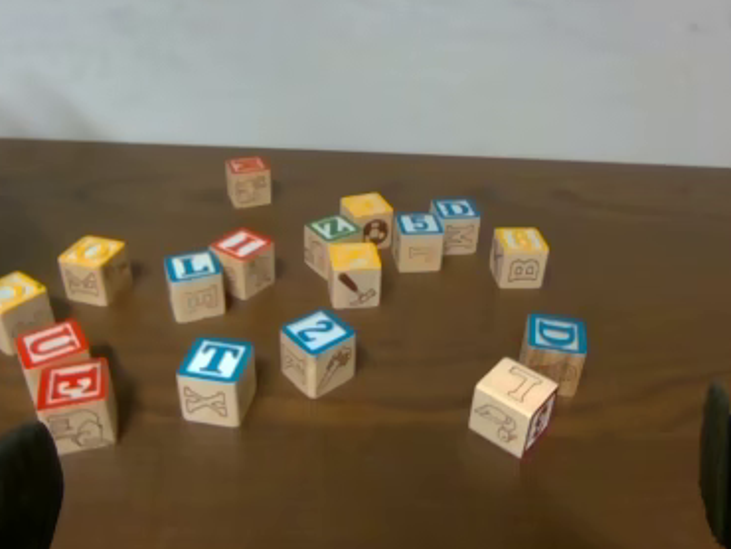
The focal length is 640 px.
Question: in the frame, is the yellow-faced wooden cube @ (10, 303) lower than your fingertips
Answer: no

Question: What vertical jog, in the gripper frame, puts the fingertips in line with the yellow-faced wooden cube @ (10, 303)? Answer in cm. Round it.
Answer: 10cm down

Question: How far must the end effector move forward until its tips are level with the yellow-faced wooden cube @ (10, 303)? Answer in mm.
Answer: 228mm

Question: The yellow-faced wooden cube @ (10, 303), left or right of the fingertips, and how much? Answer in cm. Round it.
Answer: 20cm to the left

